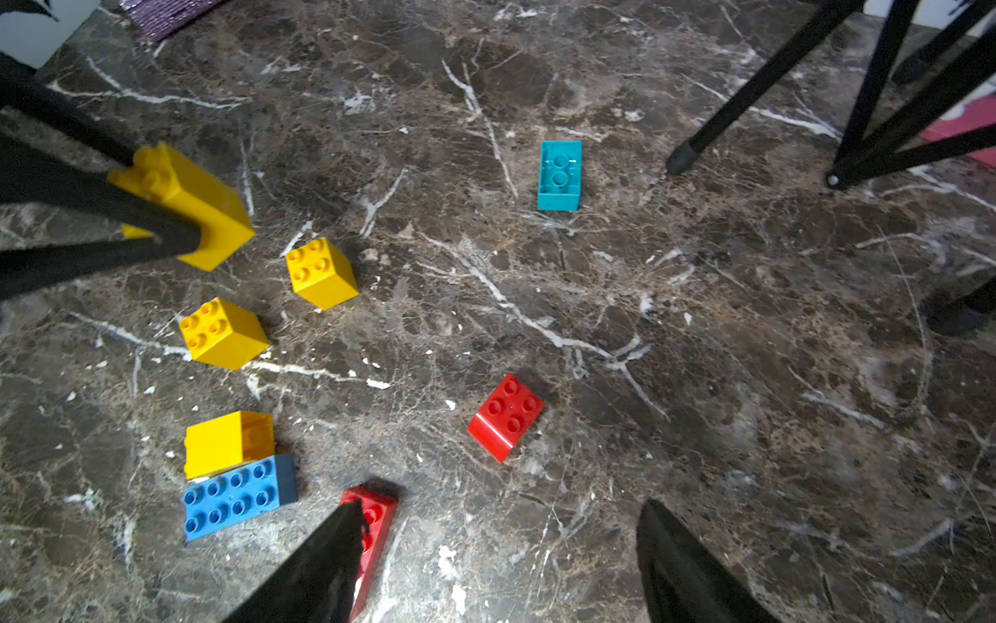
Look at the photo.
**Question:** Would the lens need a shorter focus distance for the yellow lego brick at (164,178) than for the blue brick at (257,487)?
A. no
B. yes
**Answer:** B. yes

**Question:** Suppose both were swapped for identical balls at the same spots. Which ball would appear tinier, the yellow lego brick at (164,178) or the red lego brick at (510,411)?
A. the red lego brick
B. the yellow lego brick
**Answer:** A. the red lego brick

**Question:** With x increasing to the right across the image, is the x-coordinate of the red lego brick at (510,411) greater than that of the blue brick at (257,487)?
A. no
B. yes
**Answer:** B. yes

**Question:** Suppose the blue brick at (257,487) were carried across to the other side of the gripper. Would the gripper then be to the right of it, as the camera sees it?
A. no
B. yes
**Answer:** A. no

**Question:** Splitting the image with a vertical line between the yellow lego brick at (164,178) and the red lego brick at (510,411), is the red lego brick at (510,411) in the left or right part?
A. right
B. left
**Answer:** A. right

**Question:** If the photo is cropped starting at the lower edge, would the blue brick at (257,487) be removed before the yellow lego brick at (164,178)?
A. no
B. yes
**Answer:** B. yes

